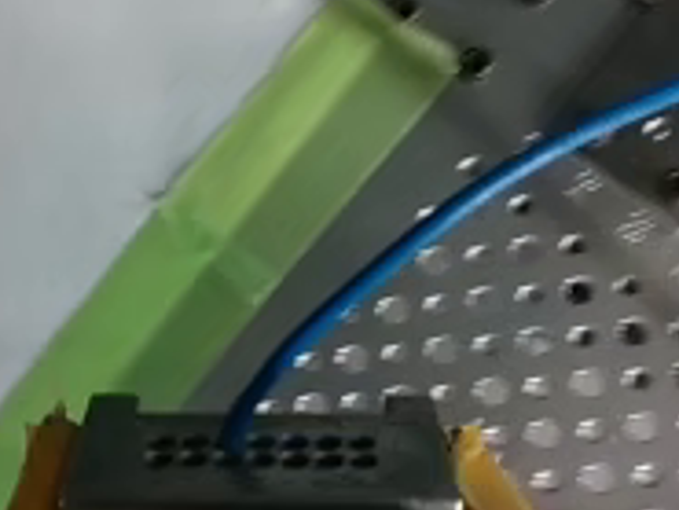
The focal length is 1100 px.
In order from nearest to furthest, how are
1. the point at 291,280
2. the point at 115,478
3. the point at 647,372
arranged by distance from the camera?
the point at 115,478 → the point at 647,372 → the point at 291,280

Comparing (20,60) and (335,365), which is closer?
(335,365)

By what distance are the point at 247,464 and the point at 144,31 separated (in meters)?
0.288

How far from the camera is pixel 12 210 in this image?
0.382 metres

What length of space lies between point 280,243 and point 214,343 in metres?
0.039

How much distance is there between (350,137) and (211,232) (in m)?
0.056

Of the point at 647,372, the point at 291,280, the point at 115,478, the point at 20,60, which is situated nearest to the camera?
the point at 115,478

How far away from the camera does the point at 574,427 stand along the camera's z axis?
33.9 cm

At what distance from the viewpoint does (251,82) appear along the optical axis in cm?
37.4

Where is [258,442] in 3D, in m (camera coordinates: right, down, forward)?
(-0.009, 0.021, 0.125)

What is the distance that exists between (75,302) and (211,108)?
0.266 feet

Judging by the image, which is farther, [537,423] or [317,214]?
[317,214]

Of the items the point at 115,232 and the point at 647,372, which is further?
the point at 115,232

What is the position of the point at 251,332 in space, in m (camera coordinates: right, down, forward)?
(-0.029, 0.025, 0.360)

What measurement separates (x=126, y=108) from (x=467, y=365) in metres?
0.146

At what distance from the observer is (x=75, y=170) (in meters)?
0.380

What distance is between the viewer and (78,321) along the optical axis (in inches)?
14.57

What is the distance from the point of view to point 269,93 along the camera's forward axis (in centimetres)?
37.1

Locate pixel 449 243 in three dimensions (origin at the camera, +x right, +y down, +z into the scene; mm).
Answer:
(35, -3, 353)

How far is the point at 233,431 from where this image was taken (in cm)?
12.5

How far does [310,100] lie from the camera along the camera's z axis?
369 mm

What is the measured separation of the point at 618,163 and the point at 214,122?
130mm

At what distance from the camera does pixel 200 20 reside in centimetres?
38.1
